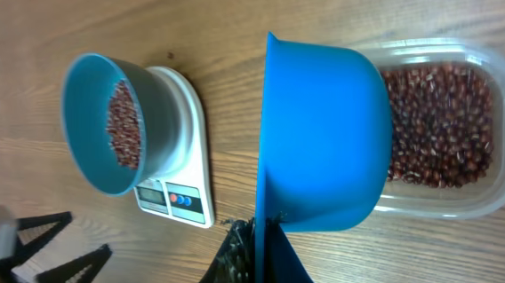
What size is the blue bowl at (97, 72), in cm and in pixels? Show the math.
Real span: about 16.4 cm
Edge pixels: (74, 62), (152, 173)
Apparent span = sqrt((152 - 74)^2 + (173 - 62)^2) = 136 px
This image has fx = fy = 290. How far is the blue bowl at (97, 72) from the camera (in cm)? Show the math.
Distance = focal length * real span / apparent span = 290 * 16.4 / 136 = 35.0 cm
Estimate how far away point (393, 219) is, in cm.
27.8
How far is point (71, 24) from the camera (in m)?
0.519
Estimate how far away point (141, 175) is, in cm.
31.1
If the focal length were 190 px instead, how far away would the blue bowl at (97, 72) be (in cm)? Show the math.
Distance = focal length * real span / apparent span = 190 * 16.4 / 136 = 22.9 cm
